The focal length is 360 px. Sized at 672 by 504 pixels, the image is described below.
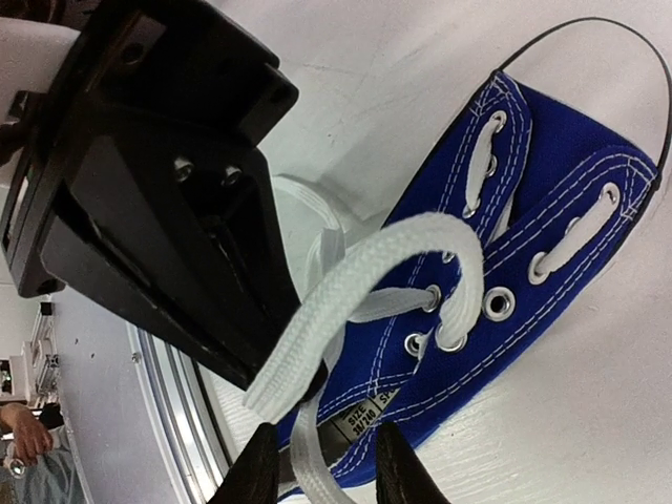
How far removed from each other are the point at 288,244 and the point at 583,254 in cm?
16.8

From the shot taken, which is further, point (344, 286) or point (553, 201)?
point (553, 201)

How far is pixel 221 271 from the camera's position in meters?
0.08

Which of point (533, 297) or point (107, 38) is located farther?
point (533, 297)

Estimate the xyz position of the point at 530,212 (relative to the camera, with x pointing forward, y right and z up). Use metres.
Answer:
(0.098, 0.061, 0.012)

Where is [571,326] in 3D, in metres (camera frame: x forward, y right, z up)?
(0.126, 0.102, -0.031)

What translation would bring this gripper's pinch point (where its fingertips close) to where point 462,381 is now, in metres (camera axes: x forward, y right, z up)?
(0.008, 0.039, 0.011)

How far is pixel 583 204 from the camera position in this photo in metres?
0.09

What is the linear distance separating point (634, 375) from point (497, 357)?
7.7 cm

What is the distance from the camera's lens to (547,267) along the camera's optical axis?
92 millimetres

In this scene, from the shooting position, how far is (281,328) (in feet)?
0.30

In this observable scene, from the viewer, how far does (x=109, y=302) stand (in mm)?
76

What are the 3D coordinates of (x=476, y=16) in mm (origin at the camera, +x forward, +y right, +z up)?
(160, 82, 131)

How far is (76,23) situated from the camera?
2.38 inches

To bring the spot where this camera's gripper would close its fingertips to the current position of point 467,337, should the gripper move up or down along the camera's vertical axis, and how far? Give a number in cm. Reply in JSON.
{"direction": "up", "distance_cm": 2.5}

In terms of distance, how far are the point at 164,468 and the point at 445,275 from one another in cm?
32.3

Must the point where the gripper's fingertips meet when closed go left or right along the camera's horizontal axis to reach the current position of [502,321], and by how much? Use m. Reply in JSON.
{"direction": "right", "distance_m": 0.050}

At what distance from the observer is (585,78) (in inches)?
4.95

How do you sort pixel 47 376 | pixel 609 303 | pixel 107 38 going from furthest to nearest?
1. pixel 47 376
2. pixel 609 303
3. pixel 107 38

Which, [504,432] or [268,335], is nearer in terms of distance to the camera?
[268,335]

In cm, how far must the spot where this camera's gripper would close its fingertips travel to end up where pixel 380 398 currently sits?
4.1

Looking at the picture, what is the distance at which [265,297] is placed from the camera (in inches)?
3.87

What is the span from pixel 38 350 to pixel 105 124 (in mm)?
878

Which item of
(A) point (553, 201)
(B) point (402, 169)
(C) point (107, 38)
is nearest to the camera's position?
(C) point (107, 38)

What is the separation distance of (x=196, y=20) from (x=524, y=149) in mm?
107

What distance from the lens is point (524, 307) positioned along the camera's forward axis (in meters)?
0.10

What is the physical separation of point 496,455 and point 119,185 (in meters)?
0.18
